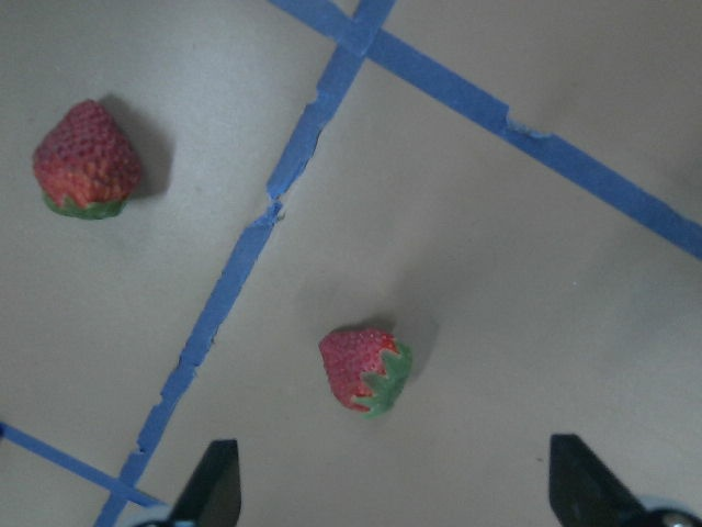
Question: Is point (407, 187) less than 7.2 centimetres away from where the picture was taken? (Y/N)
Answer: N

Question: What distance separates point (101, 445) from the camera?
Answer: About 24.1 centimetres

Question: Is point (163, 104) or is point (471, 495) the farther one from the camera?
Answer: Point (471, 495)

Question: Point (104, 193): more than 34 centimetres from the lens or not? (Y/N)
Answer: N

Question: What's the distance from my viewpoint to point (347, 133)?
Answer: About 17.5 centimetres

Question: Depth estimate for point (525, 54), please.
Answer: About 16.0 centimetres

